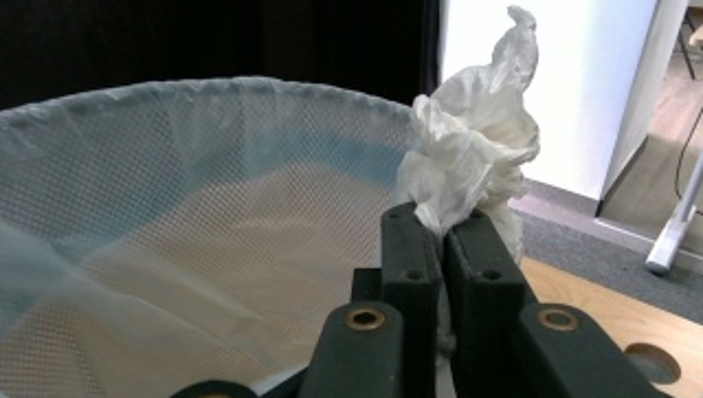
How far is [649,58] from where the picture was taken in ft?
5.091

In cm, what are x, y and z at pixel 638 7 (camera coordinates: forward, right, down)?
(139.7, 87.3, -58.3)

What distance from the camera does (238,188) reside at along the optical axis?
11.88 inches

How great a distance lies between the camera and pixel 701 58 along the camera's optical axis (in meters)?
3.344

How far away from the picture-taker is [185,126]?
0.917 feet

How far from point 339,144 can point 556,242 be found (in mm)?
1605

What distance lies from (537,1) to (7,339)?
1.675 meters

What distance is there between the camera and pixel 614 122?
1580mm

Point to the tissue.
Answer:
(475, 139)

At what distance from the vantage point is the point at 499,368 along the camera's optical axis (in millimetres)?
77

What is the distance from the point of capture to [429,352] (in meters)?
0.080

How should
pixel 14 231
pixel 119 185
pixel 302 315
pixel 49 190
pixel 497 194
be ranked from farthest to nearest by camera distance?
pixel 302 315
pixel 119 185
pixel 49 190
pixel 14 231
pixel 497 194

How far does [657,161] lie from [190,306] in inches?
94.12

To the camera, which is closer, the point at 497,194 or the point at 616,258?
the point at 497,194

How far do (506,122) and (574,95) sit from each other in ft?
5.577

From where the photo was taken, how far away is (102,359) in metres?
0.283

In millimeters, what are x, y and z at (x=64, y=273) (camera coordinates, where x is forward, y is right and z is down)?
(257, -147, 39)

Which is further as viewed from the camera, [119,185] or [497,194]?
[119,185]
